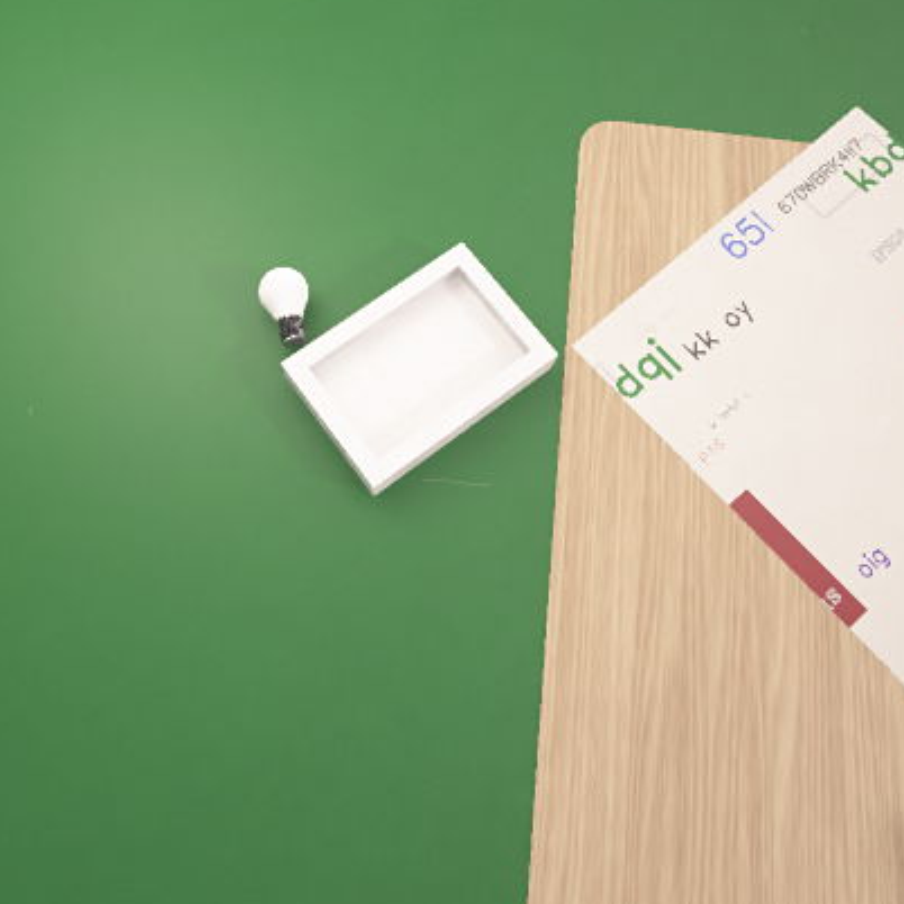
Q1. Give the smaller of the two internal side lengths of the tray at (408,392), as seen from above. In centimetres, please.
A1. 5.3 cm

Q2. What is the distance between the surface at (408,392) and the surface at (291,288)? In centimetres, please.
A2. 7.2 cm

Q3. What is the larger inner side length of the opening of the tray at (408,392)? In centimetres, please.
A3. 8.6 cm

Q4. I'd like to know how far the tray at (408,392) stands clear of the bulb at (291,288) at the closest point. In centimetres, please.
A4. 0.5 cm

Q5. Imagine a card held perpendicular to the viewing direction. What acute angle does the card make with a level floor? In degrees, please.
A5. 15°

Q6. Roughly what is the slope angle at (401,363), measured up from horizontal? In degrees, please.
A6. 0°

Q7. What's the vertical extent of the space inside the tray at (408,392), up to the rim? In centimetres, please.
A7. 0.9 cm

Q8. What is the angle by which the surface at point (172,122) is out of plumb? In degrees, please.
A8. 90°

